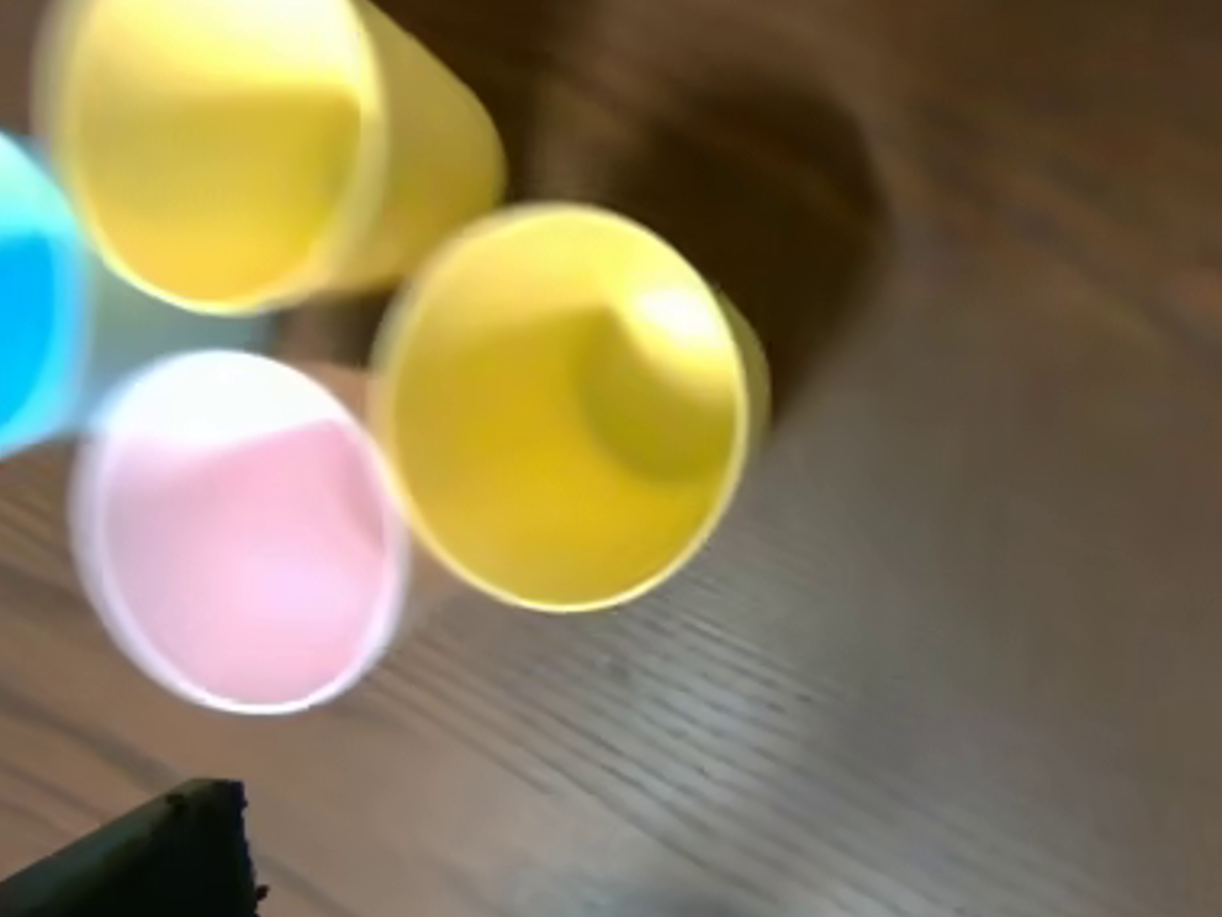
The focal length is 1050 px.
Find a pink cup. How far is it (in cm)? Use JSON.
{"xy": [239, 522], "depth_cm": 25.7}
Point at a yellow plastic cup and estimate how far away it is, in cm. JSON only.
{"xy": [274, 146], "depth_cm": 24.9}
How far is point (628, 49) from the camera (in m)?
0.28
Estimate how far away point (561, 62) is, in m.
0.28
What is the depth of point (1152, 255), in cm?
25.5
